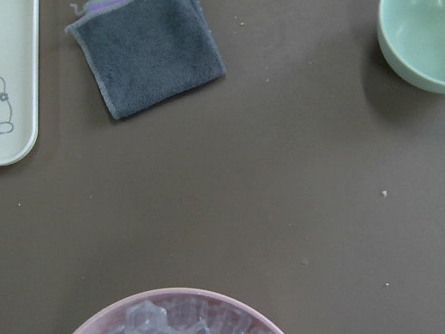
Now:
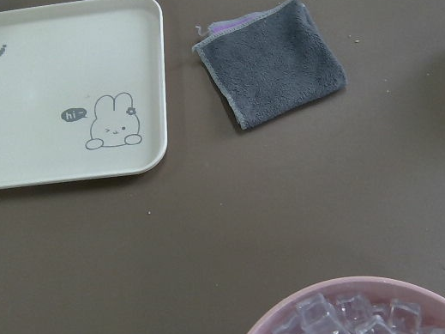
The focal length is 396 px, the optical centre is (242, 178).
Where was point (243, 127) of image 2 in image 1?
[116, 117]
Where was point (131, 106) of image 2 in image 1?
[4, 91]
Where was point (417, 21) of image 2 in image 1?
[305, 3]
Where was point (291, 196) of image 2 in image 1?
[161, 189]
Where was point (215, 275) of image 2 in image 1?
[82, 268]
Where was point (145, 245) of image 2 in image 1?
[14, 239]
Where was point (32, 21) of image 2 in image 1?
out of view
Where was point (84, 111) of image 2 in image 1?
out of view
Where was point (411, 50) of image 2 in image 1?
[296, 35]
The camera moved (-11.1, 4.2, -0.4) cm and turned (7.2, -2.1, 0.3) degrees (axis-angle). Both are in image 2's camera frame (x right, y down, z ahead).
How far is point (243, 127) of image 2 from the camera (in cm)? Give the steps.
Same point in image 1: (116, 117)
Lens distortion: small
Corrected for the turn = (116, 117) rotated by (-7.2, 2.1, -0.3) degrees = (133, 168)
Shift in x = 133 - 243 = -110 px
Pixels from centre = 133 - 242 = -109 px
Depth = (focal length * move right - pixels from centre * move ahead) / shift = (396 * (-11.1) - (-109) * (-0.4)) / (-110) = (-4395.6 - 43.6) / (-110) = -4439.2 / (-110) = 40.4 cm
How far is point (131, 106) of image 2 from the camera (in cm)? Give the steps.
Same point in image 1: (4, 91)
Lens distortion: small
Corrected for the turn = (4, 91) rotated by (-7.2, 2.1, -0.3) degrees = (27, 144)
Shift in x = 27 - 131 = -104 px
Pixels from centre = 27 - 242 = -215 px
Depth = (focal length * move right - pixels from centre * move ahead) / shift = (396 * (-11.1) - (-215) * (-0.4)) / (-104) = (-4395.6 - 86) / (-104) = -4481.6 / (-104) = 43.1 cm
